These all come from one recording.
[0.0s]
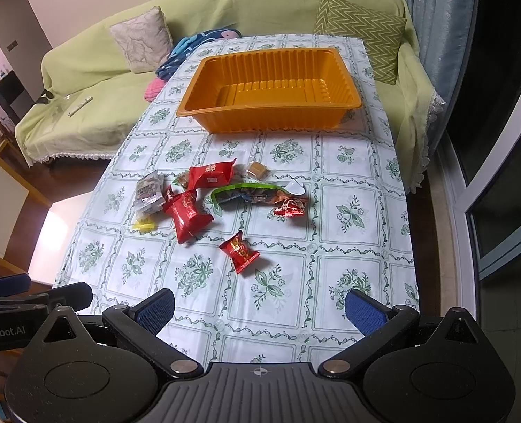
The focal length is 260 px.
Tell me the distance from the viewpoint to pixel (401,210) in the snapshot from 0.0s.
319 mm
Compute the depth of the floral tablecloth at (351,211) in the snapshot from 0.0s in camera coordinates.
311 mm
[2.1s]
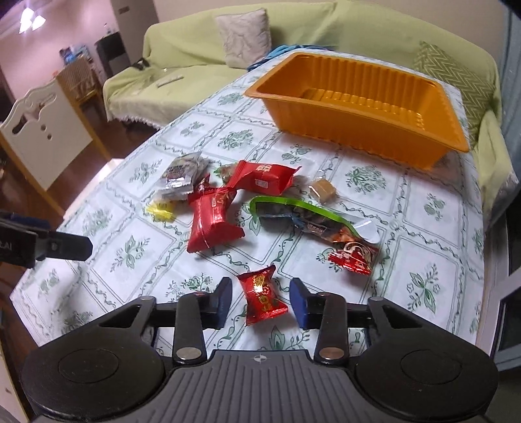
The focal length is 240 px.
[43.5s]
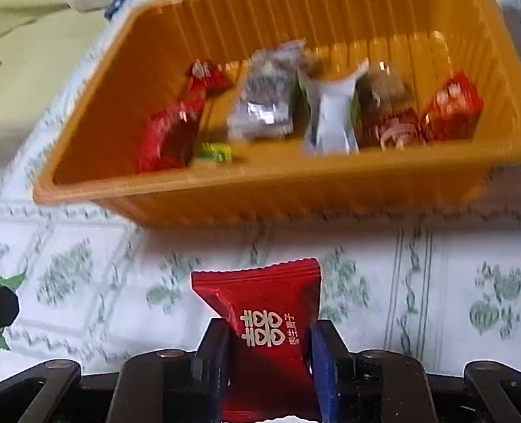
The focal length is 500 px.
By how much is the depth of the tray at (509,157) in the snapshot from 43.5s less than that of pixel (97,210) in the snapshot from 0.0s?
170 mm
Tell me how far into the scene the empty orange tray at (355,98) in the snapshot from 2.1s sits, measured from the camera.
361 mm
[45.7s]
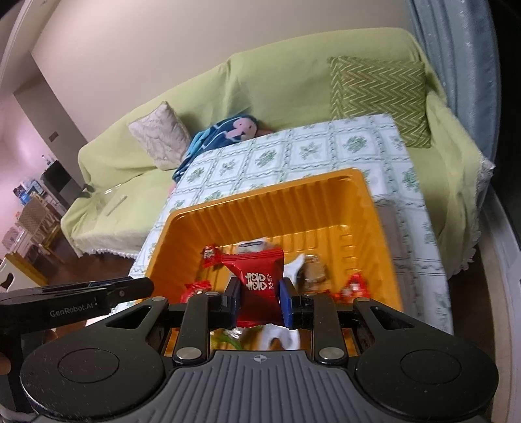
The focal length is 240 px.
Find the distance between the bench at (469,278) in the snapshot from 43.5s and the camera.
231 mm
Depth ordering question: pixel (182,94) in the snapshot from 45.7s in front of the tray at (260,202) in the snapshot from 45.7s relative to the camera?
no
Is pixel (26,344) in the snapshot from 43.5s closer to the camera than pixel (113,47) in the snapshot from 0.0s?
yes
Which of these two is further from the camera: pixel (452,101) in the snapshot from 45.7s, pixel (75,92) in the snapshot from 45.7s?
pixel (75,92) in the snapshot from 45.7s
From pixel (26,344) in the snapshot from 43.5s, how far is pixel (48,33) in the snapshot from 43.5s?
1582 mm
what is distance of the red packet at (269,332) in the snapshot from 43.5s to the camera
128 mm
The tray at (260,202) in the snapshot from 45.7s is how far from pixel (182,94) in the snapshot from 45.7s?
1246 mm
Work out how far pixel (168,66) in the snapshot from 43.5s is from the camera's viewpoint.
404 mm
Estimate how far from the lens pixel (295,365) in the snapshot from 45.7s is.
53 mm
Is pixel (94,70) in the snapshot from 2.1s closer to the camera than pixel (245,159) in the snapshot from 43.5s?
no
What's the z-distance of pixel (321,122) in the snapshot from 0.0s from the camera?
383 mm
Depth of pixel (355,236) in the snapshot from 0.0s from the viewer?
291 mm
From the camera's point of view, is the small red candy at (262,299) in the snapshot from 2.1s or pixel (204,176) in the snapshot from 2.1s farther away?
pixel (204,176) in the snapshot from 2.1s
